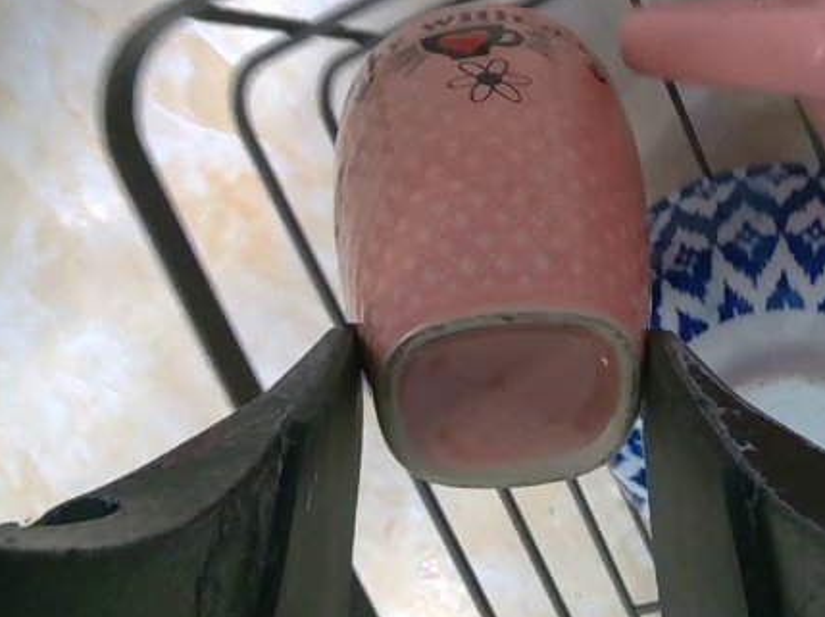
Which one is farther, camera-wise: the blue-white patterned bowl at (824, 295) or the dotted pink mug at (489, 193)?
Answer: the blue-white patterned bowl
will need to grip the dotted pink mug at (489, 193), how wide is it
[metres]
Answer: 0.055 m
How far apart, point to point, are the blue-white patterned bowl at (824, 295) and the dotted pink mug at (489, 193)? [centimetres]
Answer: 9.1 cm
